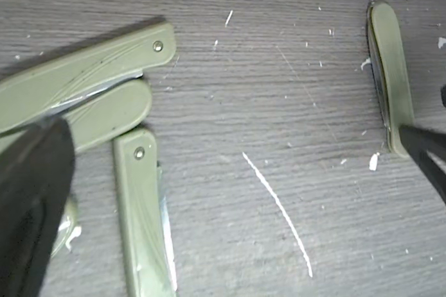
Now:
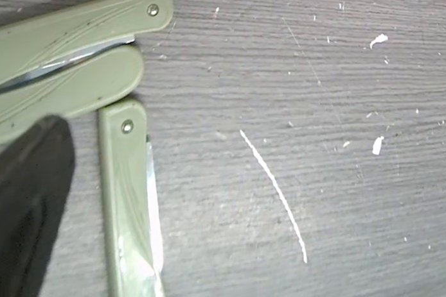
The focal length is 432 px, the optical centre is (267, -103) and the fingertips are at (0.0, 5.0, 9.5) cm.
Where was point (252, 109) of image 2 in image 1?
[252, 132]
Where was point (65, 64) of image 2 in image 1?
[82, 99]
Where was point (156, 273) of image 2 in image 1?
[171, 290]
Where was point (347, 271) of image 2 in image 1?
[352, 284]
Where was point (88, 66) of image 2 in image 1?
[102, 100]
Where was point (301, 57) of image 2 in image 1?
[296, 81]
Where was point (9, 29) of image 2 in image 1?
[34, 71]
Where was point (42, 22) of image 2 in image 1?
[61, 63]
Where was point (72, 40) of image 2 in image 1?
[88, 77]
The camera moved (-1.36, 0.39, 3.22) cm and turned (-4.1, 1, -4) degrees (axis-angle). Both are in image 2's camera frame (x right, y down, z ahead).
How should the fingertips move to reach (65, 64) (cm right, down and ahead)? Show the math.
Match in image 1: (82, 99)
Lens distortion: small, but non-square pixels can throw off triangulation
Depth by eye ~ 20.2 cm
Right of the camera ~ -9.5 cm
Down from the camera ~ 7.3 cm
Offset = (right, down, depth) - fingertips = (-9.5, 7.3, 20.2) - (0.0, 5.0, 9.5) = (-9.5, 2.3, 10.7) cm
Between the fingers? no
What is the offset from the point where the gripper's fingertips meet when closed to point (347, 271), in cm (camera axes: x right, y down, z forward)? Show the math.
Match in image 1: (352, 284)
Lens distortion: small
Without the rotation = (352, 284) rotated by (4.1, -1, 4) degrees = (315, 235)
Disparity in y = 235 - 271 = -36 px
Pixels from centre = 235 - (-103) = 338 px
Depth = (focal length * move down - pixels from centre * move ahead) / disparity = (432 * 0.39 - 338 * 3.22) / (-36) = (168.48 - 1088.36) / (-36) = -919.88 / (-36) = 25.6 cm
Right of the camera ~ 4.7 cm
Down from the camera ~ 20.9 cm
Offset = (right, down, depth) - fingertips = (4.7, 20.9, 25.6) - (0.0, 5.0, 9.5) = (4.7, 15.9, 16.1) cm
Between the fingers? no
